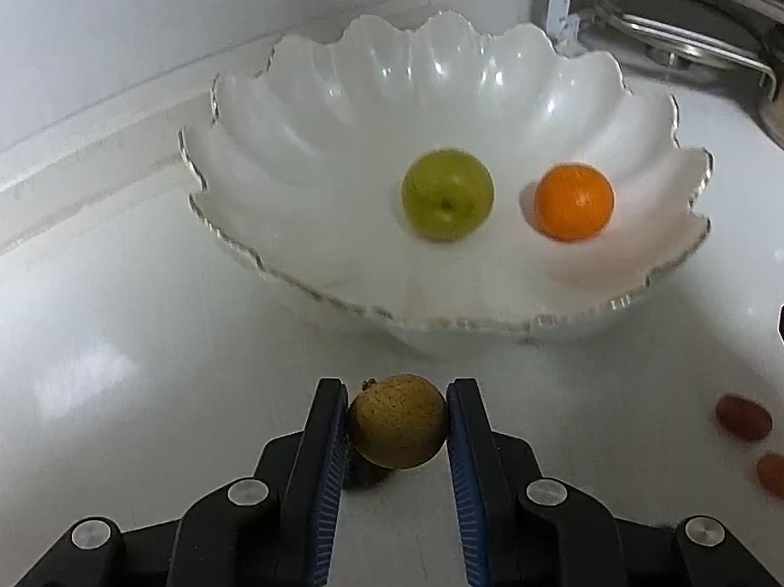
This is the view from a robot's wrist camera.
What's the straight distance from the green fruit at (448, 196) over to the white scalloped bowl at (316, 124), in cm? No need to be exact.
Approximately 13 cm.
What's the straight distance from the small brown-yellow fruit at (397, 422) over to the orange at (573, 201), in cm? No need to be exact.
Approximately 20 cm.
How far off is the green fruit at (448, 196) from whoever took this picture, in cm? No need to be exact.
Approximately 26 cm.
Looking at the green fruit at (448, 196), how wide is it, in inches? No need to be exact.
Approximately 2 in.
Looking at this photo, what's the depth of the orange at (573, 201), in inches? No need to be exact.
Approximately 11 in.
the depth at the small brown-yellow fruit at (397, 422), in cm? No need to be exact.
Approximately 11 cm.
